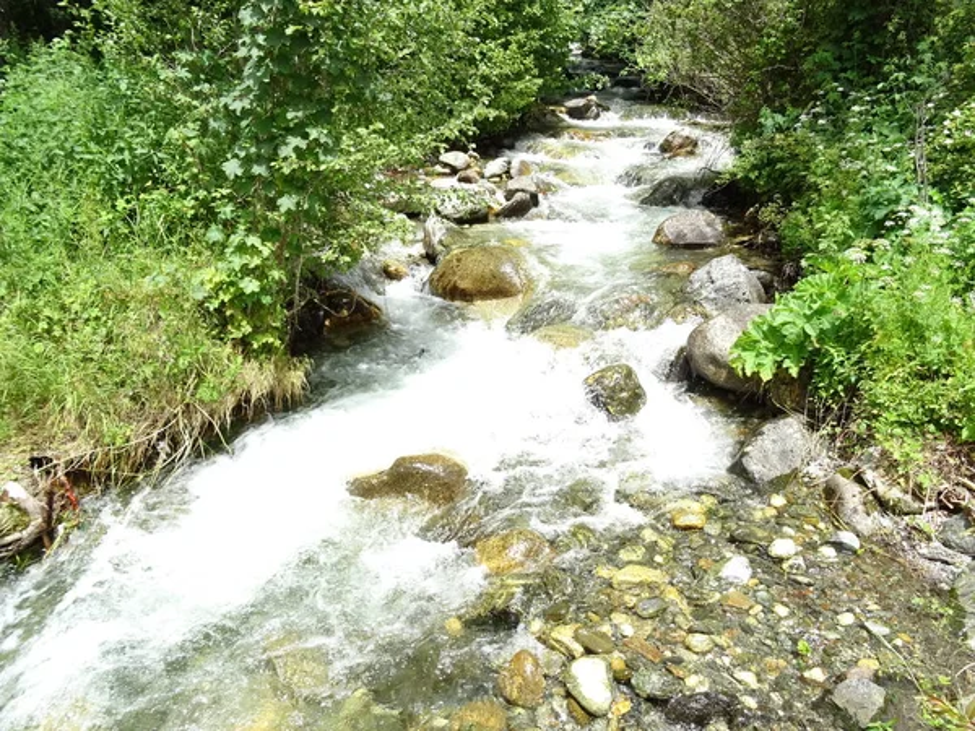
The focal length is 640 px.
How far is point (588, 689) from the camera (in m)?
3.46
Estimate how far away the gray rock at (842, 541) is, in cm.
430.1
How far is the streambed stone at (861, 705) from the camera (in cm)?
323.4
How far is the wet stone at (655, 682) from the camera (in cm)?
344.0
